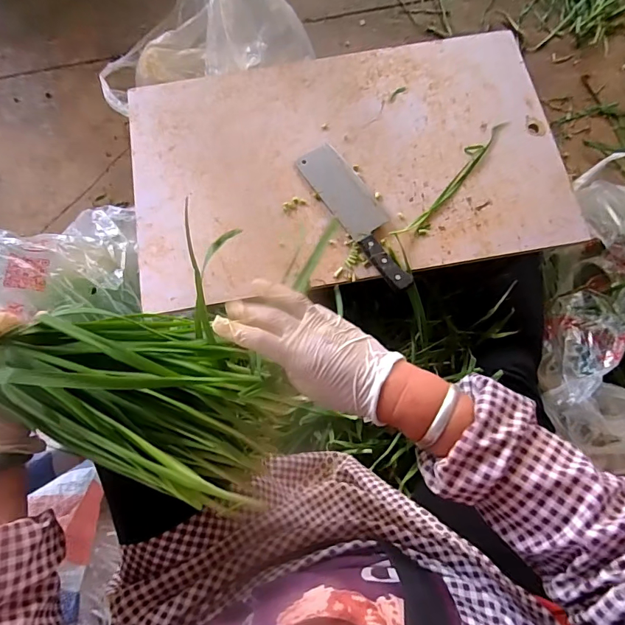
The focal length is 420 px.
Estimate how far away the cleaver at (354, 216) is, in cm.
63.5
